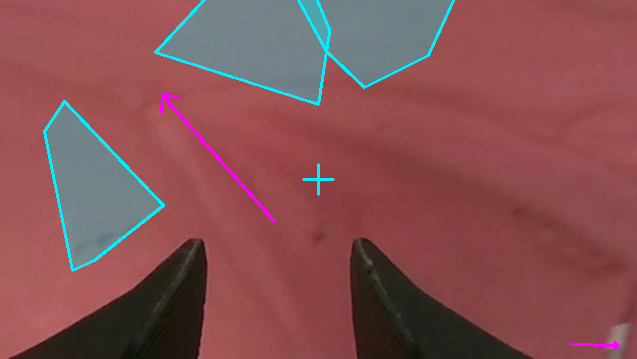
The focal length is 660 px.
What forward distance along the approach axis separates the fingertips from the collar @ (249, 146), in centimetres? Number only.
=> 11.4
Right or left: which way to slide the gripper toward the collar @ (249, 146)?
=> left
